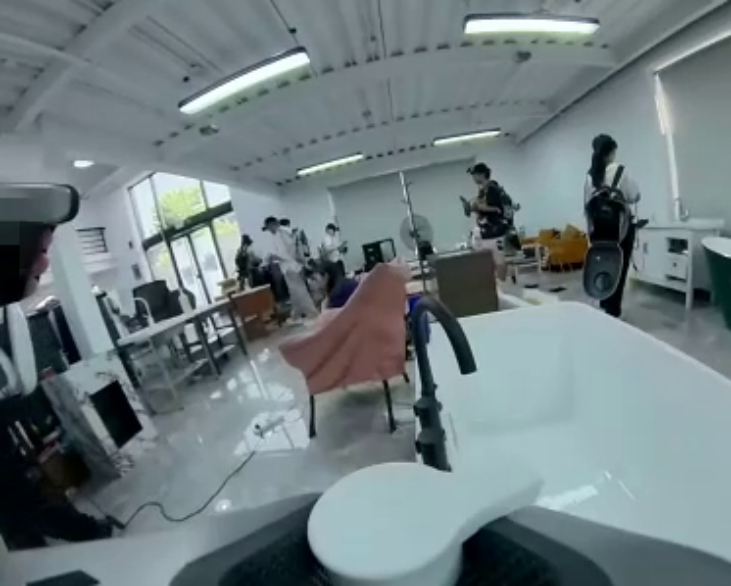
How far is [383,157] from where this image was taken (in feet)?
17.44

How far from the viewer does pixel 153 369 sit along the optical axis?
2904mm

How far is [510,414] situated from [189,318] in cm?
307.7

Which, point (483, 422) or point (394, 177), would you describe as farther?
point (394, 177)

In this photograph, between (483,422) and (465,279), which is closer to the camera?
(483,422)

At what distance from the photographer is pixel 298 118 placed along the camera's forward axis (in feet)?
12.25

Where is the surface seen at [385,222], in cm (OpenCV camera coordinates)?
(34.4, -129.9, 541.5)

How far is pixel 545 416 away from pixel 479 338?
0.47 metres

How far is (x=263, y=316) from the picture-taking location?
187.71 inches

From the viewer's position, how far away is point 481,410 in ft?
3.77

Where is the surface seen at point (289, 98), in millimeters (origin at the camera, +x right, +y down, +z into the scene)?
(-863, -2151, 3050)

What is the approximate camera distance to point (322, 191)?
550.4cm

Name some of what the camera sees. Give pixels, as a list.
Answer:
- bathtub (698,447)

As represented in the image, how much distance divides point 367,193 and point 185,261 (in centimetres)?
387.2

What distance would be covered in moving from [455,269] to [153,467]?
2.62 metres

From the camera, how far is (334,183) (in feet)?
17.93

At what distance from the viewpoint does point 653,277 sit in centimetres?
231.4

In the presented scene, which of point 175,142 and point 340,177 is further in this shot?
point 340,177
